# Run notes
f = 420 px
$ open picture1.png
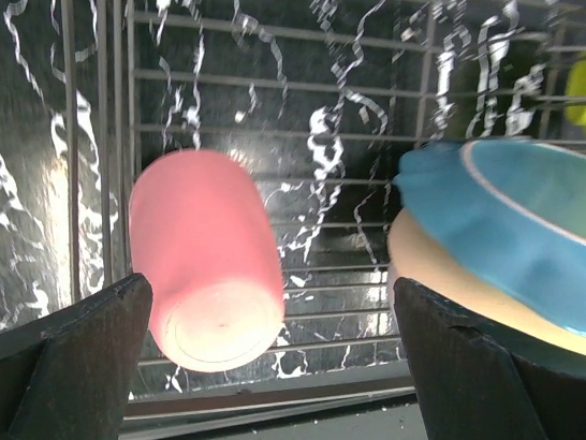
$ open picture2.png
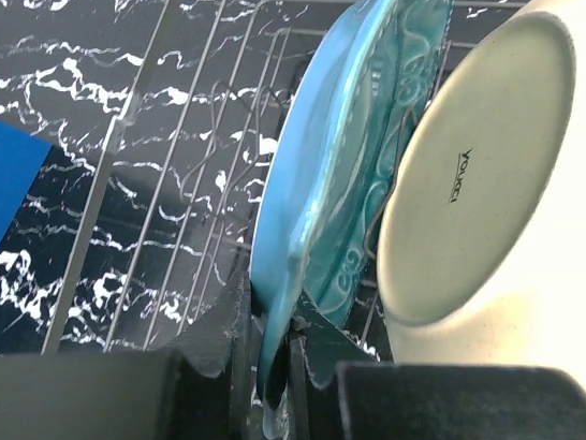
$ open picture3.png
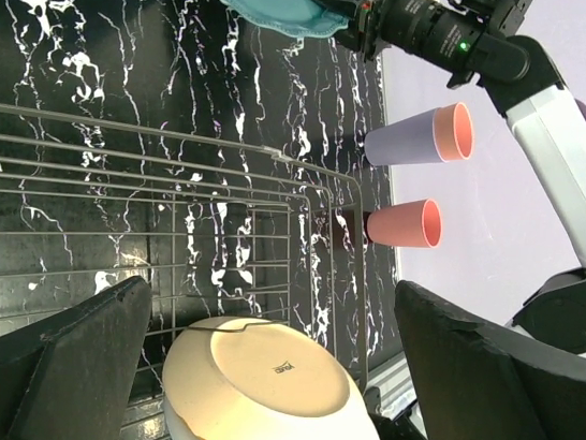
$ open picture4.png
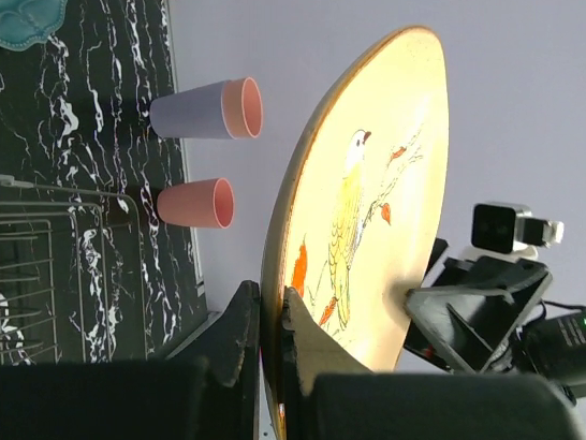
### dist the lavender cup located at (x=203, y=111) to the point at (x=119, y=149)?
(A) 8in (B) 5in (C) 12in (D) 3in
(B) 5in

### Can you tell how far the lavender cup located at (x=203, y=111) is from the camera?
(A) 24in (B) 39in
(A) 24in

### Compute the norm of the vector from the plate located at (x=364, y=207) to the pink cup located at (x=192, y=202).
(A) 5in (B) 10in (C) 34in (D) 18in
(D) 18in

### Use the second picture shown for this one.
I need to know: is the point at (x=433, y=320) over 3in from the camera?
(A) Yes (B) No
(A) Yes

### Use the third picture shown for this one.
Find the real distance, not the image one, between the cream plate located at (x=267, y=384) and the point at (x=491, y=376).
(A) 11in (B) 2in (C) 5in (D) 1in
(A) 11in

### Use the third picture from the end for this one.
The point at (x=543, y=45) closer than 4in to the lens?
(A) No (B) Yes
(A) No

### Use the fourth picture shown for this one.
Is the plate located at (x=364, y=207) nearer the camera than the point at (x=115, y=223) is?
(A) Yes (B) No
(A) Yes

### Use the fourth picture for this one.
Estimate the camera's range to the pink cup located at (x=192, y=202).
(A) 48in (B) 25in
(B) 25in

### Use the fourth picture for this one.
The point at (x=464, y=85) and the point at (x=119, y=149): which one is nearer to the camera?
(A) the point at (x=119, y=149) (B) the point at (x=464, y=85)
(A) the point at (x=119, y=149)

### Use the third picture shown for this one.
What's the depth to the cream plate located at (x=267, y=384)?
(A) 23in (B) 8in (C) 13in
(C) 13in

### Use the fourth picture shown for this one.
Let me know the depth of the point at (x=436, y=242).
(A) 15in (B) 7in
(A) 15in

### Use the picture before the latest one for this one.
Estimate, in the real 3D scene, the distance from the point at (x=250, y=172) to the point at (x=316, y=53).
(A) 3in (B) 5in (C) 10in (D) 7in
(C) 10in

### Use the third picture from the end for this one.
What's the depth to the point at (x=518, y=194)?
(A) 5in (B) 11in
(A) 5in

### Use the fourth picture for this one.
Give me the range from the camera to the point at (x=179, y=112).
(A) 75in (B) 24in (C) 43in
(B) 24in

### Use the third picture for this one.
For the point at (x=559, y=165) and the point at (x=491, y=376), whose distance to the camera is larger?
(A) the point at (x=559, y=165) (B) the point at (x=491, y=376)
(A) the point at (x=559, y=165)

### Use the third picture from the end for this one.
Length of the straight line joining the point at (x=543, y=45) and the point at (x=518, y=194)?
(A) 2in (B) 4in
(A) 2in

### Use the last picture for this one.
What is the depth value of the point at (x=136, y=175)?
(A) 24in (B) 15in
(A) 24in

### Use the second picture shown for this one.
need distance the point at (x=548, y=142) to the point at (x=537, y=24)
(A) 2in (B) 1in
(A) 2in

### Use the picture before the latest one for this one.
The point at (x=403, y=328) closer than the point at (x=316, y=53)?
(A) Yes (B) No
(A) Yes

